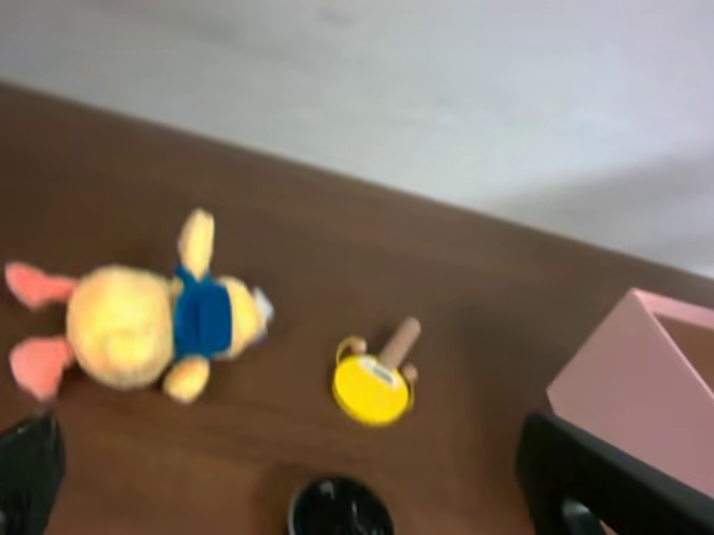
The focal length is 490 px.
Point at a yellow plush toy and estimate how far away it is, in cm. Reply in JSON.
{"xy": [150, 320], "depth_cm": 25.9}
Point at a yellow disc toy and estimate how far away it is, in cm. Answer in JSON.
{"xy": [372, 387], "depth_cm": 31.8}
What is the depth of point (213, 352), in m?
0.283
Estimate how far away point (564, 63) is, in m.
0.514
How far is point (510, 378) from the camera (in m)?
0.369
